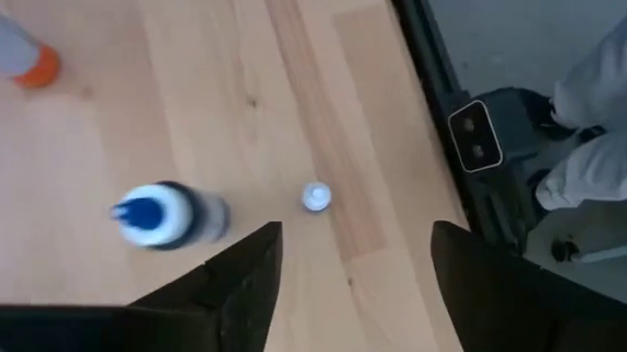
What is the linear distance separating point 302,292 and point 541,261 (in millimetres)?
1097

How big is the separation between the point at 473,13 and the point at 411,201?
1164mm

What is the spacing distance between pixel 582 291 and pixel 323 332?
0.201 meters

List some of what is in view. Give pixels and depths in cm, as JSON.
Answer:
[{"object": "tiny whitish bottle", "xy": [314, 196], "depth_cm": 21.6}, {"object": "blue-capped bottle", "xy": [166, 216], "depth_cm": 15.0}]

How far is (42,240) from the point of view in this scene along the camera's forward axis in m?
0.237

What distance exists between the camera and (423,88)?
27.8 cm

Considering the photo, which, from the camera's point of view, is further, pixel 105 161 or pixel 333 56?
pixel 333 56

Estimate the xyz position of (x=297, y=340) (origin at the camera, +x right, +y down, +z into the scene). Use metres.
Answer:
(-0.011, 0.111, 0.239)

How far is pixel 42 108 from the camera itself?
0.824 ft

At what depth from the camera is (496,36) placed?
1.161 metres

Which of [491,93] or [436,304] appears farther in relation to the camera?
[436,304]

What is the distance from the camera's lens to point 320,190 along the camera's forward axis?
0.218m

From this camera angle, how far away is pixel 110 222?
9.55 inches

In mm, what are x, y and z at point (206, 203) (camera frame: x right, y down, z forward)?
(-58, 15, 192)

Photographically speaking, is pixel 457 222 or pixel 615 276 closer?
pixel 457 222

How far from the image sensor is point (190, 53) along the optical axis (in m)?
0.266

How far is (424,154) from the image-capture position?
26.7cm

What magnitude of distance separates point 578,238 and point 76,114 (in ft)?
4.320
